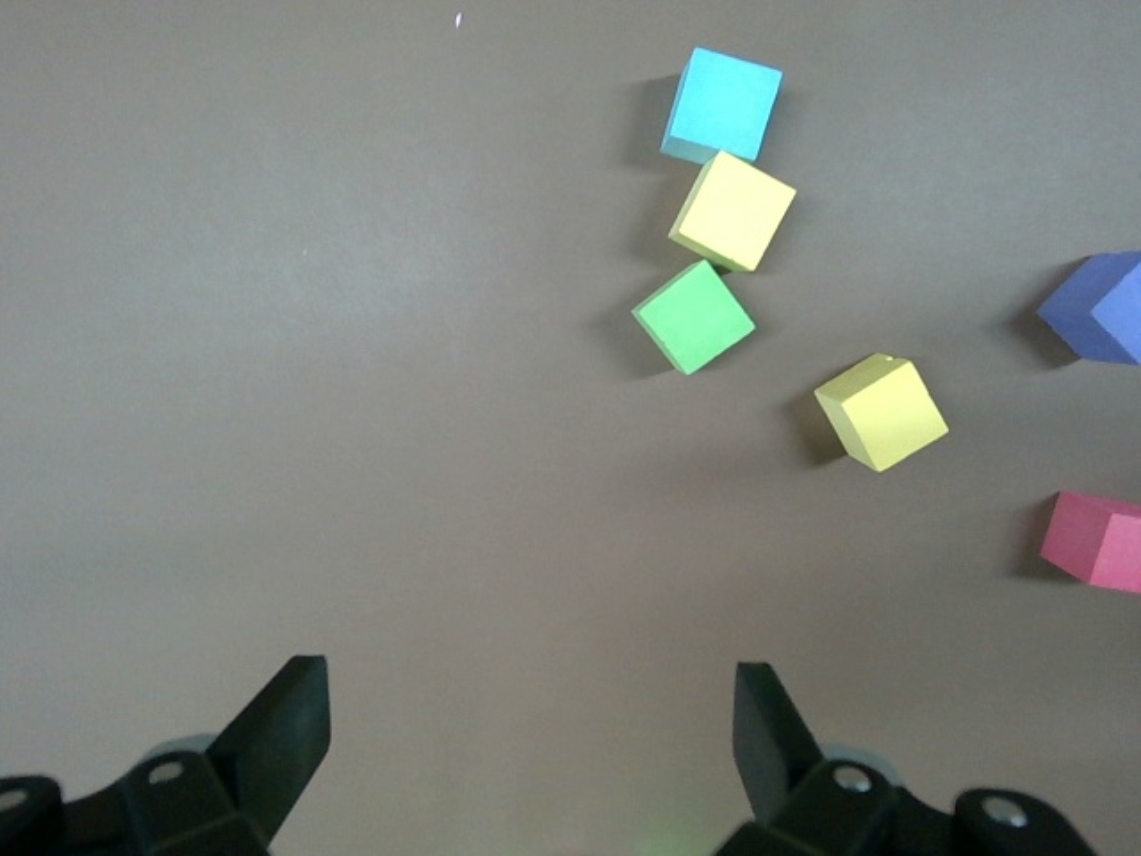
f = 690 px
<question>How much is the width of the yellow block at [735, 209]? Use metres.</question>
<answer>0.064 metres</answer>
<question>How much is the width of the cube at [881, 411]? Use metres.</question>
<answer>0.069 metres</answer>
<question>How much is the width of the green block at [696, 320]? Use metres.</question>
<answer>0.062 metres</answer>
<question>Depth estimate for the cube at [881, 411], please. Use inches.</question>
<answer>19.8 inches</answer>
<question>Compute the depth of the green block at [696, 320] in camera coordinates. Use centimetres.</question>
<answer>49.0 centimetres</answer>
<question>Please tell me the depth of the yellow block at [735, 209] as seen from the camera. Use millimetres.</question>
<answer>472 millimetres</answer>
